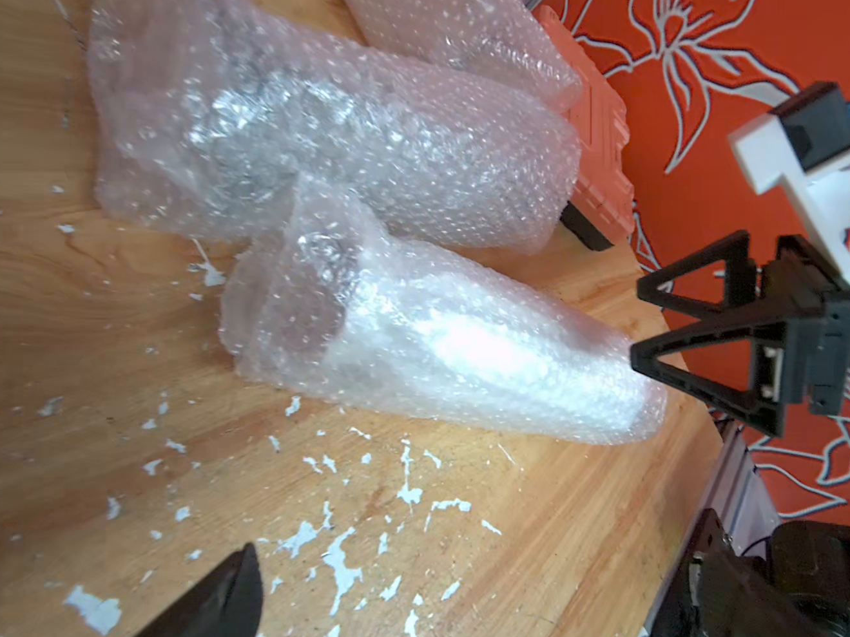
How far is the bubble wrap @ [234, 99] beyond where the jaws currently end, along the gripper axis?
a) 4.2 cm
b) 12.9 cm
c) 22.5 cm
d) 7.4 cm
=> b
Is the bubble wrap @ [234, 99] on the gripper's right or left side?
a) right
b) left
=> b
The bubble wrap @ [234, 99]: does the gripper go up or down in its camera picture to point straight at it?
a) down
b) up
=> b
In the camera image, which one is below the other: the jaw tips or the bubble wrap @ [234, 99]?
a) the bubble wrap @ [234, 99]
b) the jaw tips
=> b
